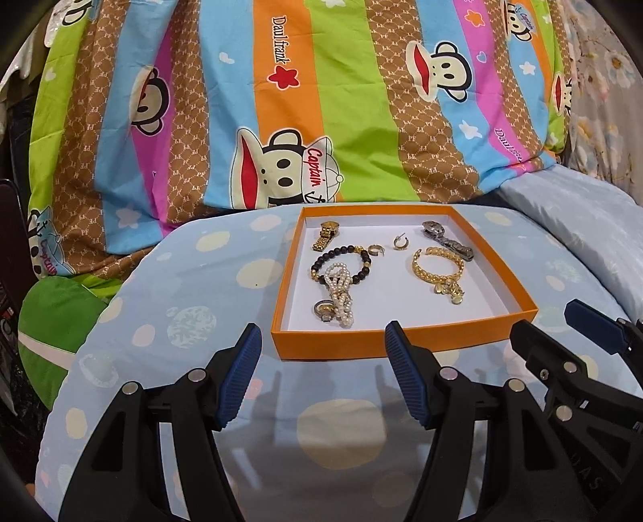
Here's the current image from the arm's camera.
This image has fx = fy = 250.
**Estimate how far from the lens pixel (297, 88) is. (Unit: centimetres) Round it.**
Pixel (297, 88) sits about 41 centimetres away.

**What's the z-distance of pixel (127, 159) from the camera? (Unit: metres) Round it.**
Its depth is about 0.38 metres.

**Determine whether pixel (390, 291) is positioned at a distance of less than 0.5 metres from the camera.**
Yes

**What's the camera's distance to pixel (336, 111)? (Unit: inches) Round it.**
That's 17 inches.

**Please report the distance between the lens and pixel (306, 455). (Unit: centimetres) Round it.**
It's about 11 centimetres away.

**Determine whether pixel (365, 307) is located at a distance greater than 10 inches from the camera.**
No

